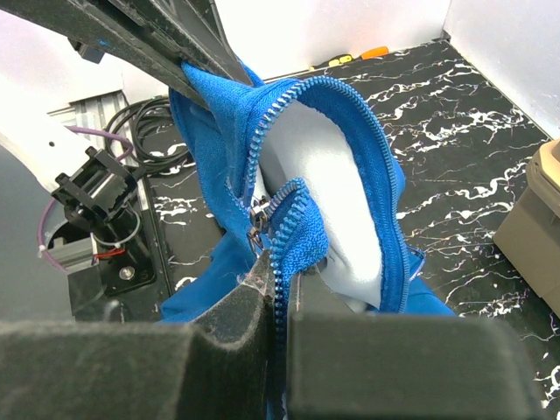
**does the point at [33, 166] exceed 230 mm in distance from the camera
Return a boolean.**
true

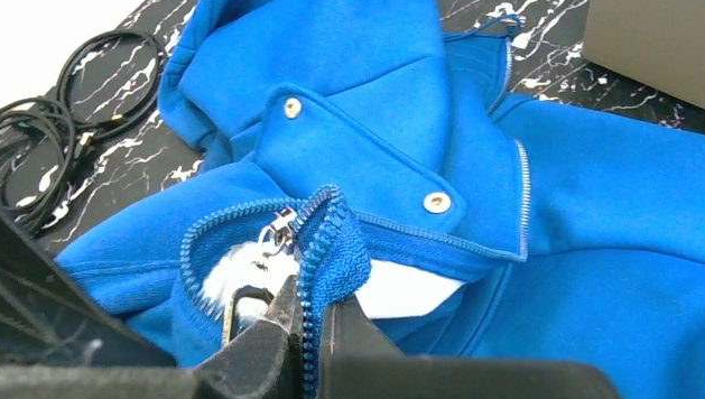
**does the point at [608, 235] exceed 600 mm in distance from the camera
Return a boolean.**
false

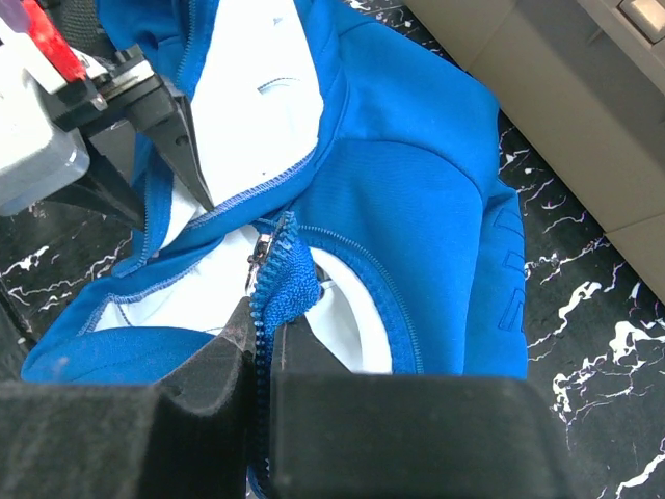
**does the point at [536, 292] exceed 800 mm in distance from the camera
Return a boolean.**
false

